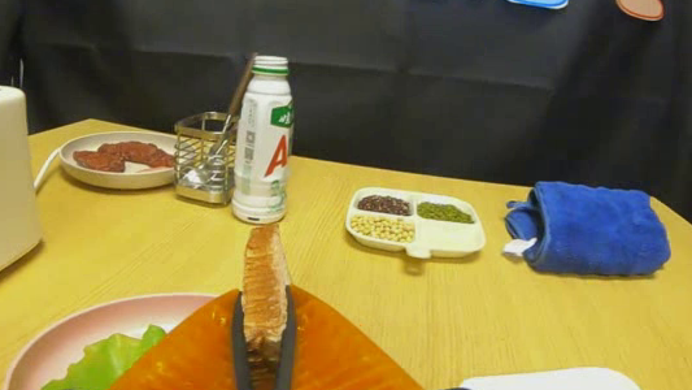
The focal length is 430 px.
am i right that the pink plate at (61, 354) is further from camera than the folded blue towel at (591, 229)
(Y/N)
N

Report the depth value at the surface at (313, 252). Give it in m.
It's roughly 0.43 m from the lens.

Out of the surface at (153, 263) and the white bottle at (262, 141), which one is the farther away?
Looks like the white bottle at (262, 141).

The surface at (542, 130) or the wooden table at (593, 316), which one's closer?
That's the wooden table at (593, 316).

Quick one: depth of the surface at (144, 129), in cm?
Depth: 77 cm.

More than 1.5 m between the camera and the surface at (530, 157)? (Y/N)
N

